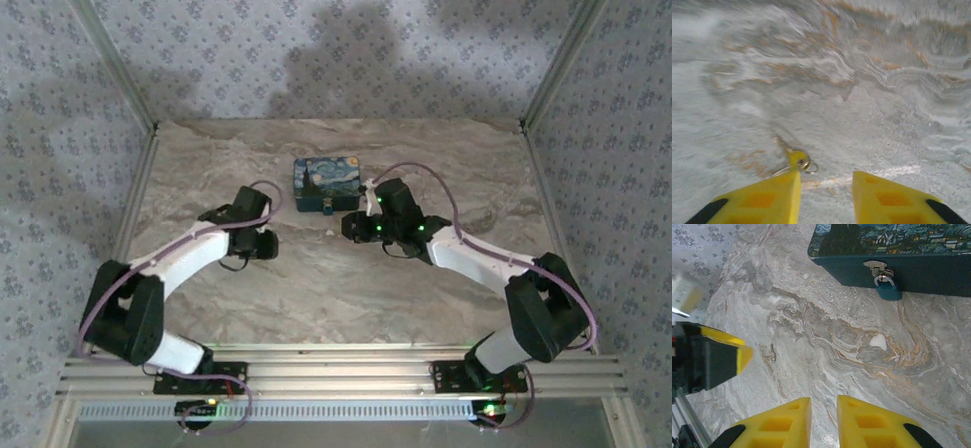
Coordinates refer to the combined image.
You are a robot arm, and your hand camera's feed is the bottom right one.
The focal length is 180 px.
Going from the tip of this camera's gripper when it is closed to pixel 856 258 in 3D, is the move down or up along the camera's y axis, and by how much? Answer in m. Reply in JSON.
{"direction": "up", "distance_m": 0.110}

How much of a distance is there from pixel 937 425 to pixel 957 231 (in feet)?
0.527

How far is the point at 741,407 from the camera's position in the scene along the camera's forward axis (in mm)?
337

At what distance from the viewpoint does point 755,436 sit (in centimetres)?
5.8

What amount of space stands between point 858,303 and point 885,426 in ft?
0.644

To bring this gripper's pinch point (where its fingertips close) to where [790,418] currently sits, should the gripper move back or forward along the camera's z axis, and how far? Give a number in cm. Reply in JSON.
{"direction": "back", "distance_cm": 2.3}

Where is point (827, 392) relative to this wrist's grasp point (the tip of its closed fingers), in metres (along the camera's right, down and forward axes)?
(0.006, 0.039, 0.147)

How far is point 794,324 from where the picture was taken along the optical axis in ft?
1.006

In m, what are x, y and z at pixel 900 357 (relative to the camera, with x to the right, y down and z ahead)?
(0.085, 0.024, 0.199)

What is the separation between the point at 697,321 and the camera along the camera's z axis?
0.590 metres

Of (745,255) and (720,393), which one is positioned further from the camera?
(745,255)

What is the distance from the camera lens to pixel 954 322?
17.7cm

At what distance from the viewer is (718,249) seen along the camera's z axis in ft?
1.905

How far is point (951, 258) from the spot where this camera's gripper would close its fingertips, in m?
0.133

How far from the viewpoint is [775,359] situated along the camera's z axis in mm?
314

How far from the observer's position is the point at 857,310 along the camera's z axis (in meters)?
0.243

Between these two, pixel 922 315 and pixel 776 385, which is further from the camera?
pixel 776 385

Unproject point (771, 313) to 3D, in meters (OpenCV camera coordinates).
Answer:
(-0.097, -0.044, 0.350)

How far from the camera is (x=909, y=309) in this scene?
0.205 metres

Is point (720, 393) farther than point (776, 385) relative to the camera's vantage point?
Yes

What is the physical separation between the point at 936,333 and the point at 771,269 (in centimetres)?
33.2

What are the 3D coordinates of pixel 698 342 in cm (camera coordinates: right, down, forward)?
(-13.1, 0.6, 19.1)

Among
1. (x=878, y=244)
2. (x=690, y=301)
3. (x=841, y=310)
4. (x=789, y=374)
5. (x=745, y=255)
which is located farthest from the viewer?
(x=745, y=255)

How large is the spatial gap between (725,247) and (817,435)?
63.4cm

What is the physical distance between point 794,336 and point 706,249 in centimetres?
48.4

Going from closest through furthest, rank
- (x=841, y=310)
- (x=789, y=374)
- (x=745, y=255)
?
1. (x=841, y=310)
2. (x=789, y=374)
3. (x=745, y=255)

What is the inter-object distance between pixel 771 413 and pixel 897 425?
0.155ft
